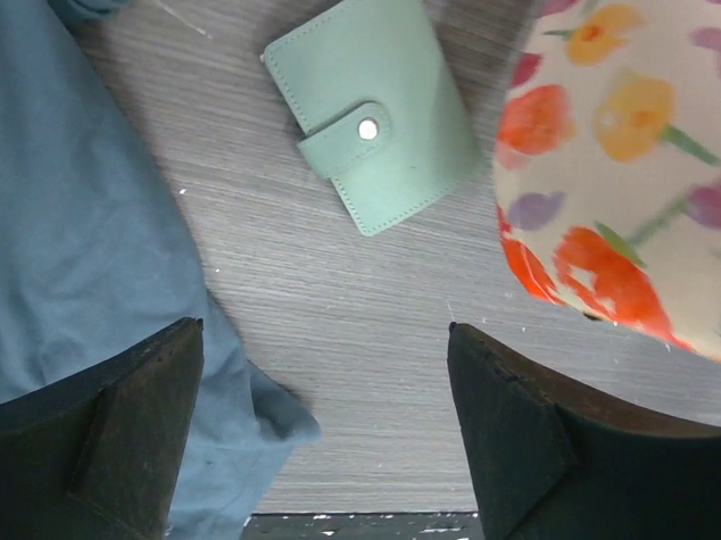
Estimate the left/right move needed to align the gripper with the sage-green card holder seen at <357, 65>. Relative to the jaws, the side-to-side position of the sage-green card holder seen at <357, 65> is 14 millimetres right.
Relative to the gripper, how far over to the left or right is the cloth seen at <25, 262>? Taken left-right from the claw, the cloth seen at <25, 262> is located 131 millimetres left.
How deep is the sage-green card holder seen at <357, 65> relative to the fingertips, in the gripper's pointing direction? Along the tool axis, the sage-green card holder seen at <357, 65> sits beyond the tool tip by 131 millimetres.
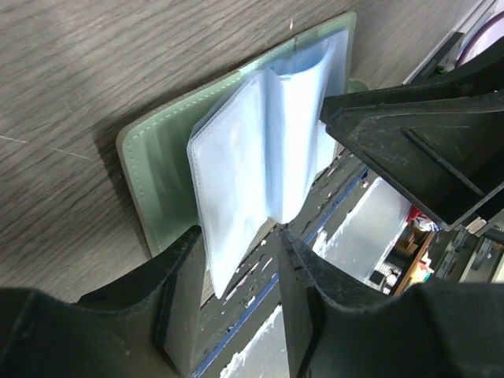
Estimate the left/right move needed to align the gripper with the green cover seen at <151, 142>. Relative to the jaws, the side-to-side position of the green cover seen at <151, 142> is 30 millimetres left.
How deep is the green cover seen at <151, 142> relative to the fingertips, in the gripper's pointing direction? Along the tool axis, the green cover seen at <151, 142> sits beyond the tool tip by 6 millimetres.
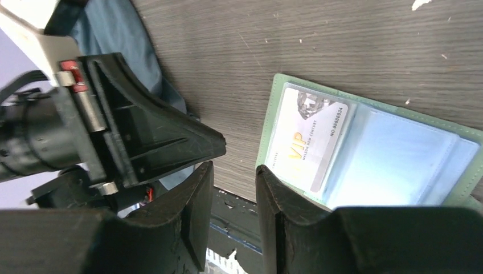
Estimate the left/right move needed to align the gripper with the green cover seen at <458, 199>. Relative to the jaws, the side-to-side position of the green cover seen at <458, 199> is 151 millimetres right.
